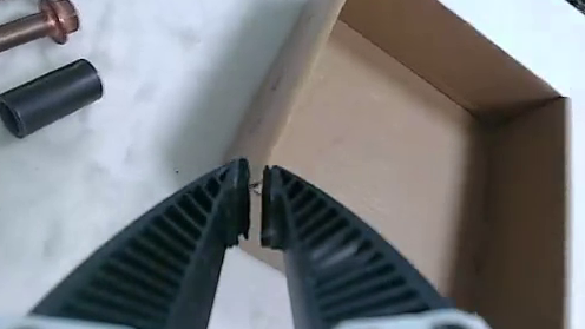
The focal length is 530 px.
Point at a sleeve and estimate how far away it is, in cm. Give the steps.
Location: (51, 97)
Edges: (40, 77), (60, 118)
Span in pixels = √((60 − 40)² + (118 − 77)²) = 46 px
Physical span ≈ 1.9 cm
Depth = focal length × physical span / span in pixels = 530 × 1.9 / 46 = 21.9 cm
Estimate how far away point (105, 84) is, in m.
0.256
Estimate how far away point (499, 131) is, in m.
0.399
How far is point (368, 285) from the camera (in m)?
0.091
